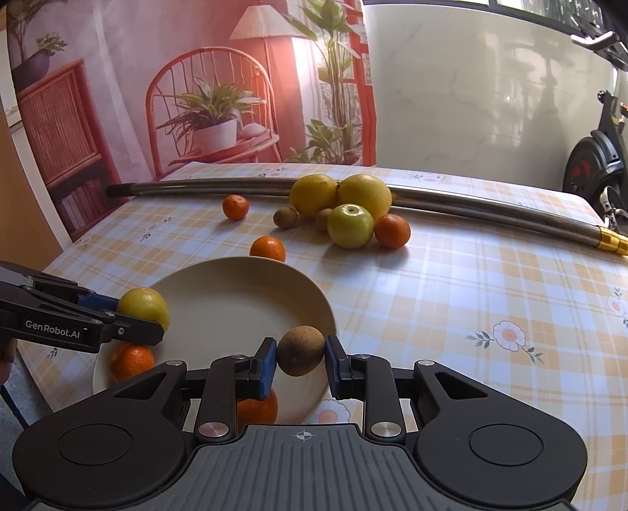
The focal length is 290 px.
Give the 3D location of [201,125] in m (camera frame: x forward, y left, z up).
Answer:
(0.746, 0.293, 0.438)

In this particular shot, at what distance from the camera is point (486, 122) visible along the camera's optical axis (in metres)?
1.012

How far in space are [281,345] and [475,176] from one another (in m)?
1.468

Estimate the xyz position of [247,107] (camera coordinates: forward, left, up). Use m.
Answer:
(0.798, 0.168, 0.523)

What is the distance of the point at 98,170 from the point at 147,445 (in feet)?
2.727

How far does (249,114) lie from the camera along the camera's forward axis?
816mm

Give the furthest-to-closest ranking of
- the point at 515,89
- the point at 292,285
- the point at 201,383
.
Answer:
the point at 515,89 > the point at 292,285 > the point at 201,383

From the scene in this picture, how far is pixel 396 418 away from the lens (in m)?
0.061

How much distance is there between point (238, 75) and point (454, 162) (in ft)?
3.452

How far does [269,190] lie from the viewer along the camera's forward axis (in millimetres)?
418

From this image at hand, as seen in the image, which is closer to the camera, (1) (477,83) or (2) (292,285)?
(2) (292,285)

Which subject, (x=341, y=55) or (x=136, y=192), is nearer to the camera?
(x=136, y=192)

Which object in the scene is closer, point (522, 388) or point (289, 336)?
point (289, 336)

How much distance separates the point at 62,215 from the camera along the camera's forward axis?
59.9 cm

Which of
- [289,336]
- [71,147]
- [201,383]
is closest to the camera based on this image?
[201,383]

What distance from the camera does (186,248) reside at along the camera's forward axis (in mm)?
356

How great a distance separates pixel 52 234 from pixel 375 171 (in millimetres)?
1252

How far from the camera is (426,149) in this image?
4.014ft

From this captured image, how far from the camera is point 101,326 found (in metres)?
0.141

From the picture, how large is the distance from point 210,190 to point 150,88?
0.465 meters

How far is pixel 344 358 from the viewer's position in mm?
105

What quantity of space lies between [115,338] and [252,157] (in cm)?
84.2

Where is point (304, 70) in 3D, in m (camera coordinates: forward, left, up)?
(0.835, -0.013, 0.705)
